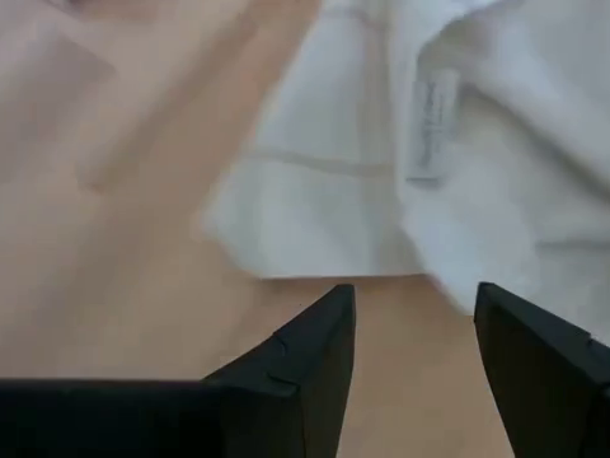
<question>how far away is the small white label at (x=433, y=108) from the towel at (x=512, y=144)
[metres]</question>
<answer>The distance is about 0.04 metres.</answer>
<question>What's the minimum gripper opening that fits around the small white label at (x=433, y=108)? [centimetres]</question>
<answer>Around 2 centimetres, I'd say.</answer>
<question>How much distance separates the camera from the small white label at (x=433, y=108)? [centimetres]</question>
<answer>20 centimetres from the camera.</answer>
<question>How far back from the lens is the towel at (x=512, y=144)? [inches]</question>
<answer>Looks like 8 inches.</answer>
